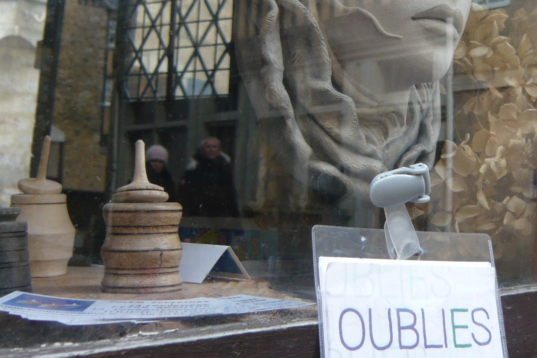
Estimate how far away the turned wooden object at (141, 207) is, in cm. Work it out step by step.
Edges: (141, 140), (141, 294)
Real size ~ 7.3 cm
Apparent size = 294 - 140 = 154 px
Focal length ~ 840 px
Depth = focal length * real size / apparent size = 840 * 7.3 / 154 = 39.8 cm
